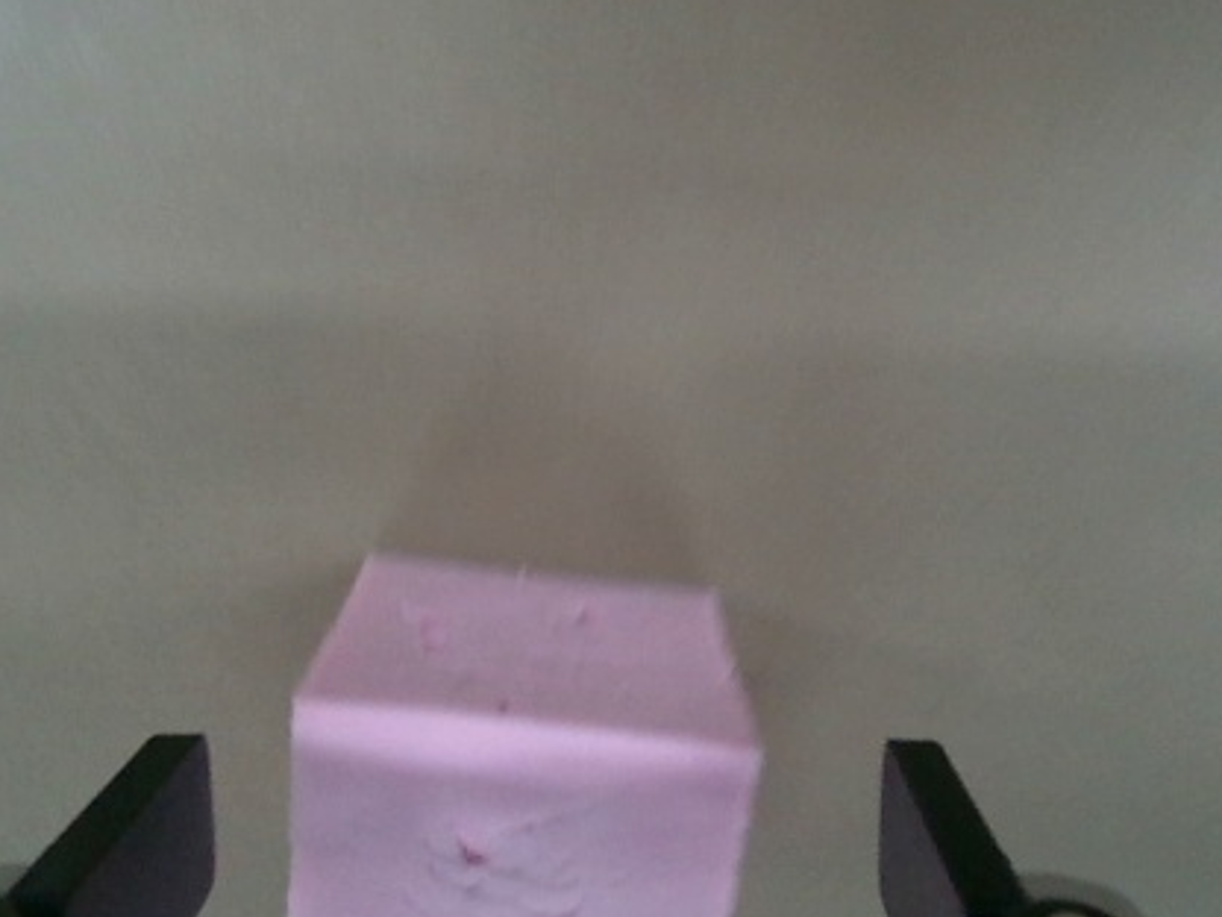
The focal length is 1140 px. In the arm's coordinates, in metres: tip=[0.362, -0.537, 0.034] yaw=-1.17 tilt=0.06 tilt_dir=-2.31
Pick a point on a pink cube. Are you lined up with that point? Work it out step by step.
Pink cube: at (524, 836)
Spot straight below the gripper: (545, 804)
Error right in the picture ~ -0.002 m
Error up in the picture ~ 0.005 m (measured parallel to the ground, though from here the point appears below the landing spot)
Picture right, in the arm's axes = (cos(yaw), sin(yaw)) = (cos(-1.17), sin(-1.17)) = (0.390, -0.921)
Picture up, in the arm's axes = (-sin(yaw), cos(yaw)) = (0.921, 0.390)
Move = error right * picture right + error up * picture up = -0.002 * (0.390, -0.921) + 0.005 * (0.921, 0.390) = (0.004, 0.004) m
Target = tip + move = (0.362, -0.537) + (0.004, 0.004) = (0.366, -0.533) m
Length of the move = sqrt(0.004**2 + 0.004**2) = 0.006 m
Lined up (within 0.02 m)? 0.006 < 0.02, so yes
